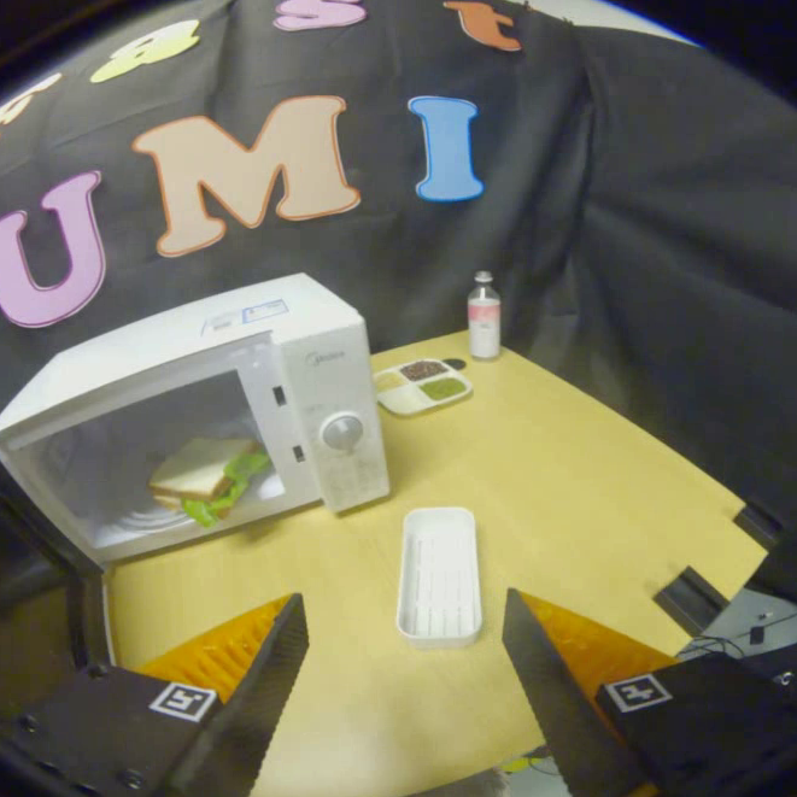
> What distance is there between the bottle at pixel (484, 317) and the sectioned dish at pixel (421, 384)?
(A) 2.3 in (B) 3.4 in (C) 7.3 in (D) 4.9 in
C
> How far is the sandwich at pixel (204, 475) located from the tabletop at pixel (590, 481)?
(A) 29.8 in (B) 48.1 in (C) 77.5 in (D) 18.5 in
D
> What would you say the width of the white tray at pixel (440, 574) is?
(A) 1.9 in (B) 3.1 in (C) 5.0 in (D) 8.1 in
B
